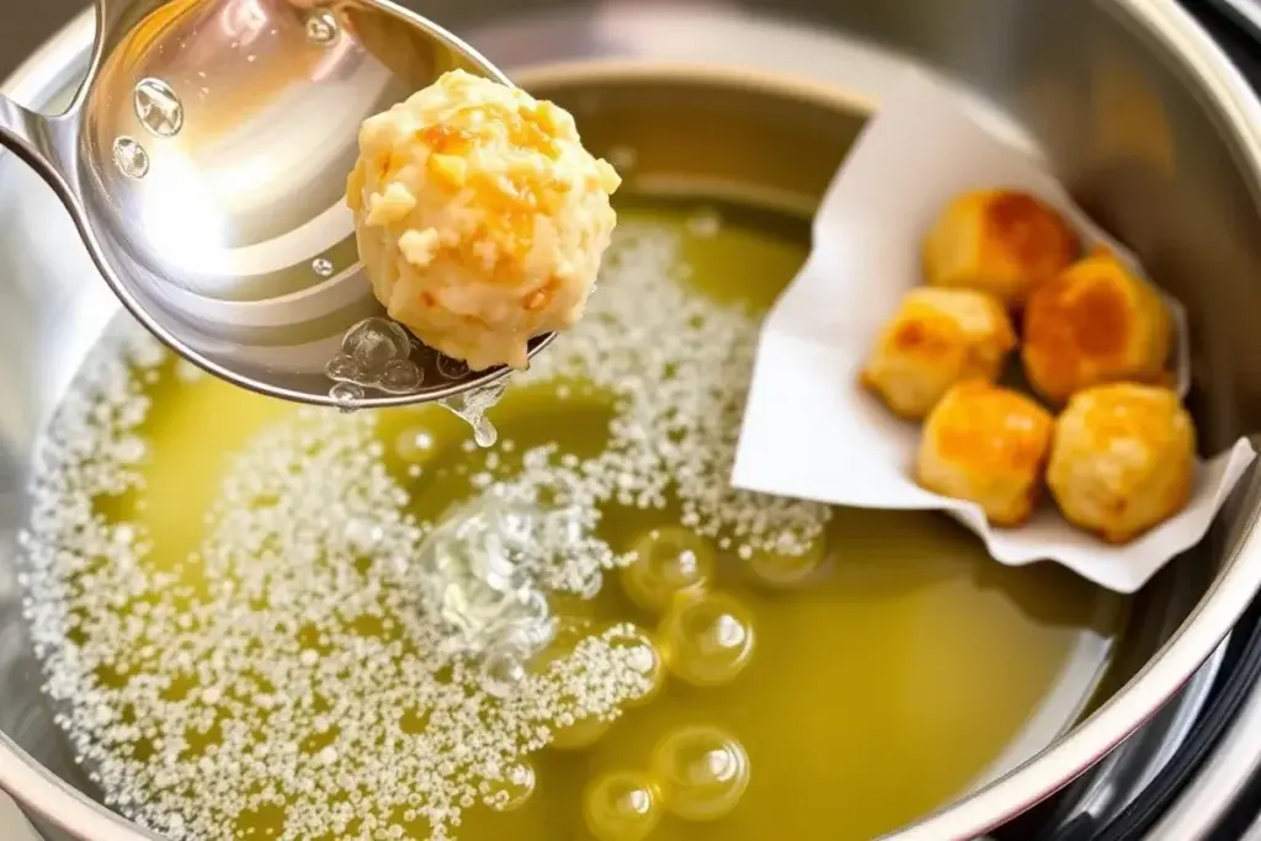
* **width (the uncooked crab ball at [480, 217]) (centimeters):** 3.7
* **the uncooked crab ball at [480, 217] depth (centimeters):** 26.3
